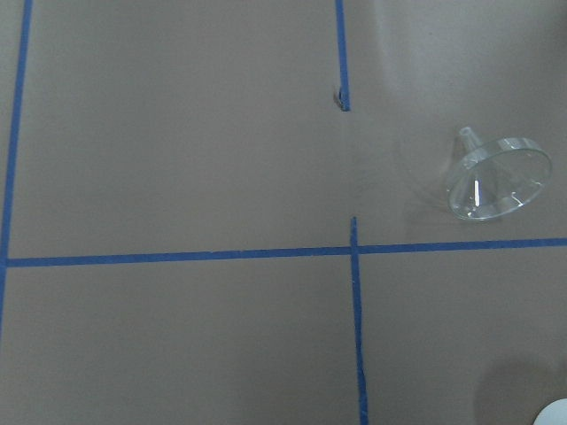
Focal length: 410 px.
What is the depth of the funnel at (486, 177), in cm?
52.0
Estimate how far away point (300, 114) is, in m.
0.51
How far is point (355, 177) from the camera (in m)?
0.50
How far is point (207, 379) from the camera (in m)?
0.45
